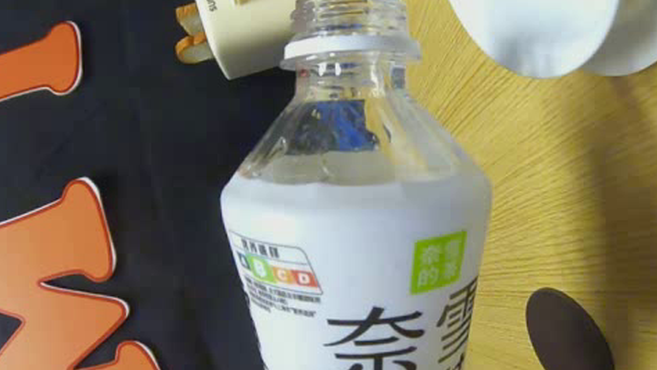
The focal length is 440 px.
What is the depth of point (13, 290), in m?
0.47
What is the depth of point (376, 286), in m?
0.08
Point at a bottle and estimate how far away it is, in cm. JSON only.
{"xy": [358, 189], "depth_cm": 7.7}
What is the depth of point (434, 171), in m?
0.08
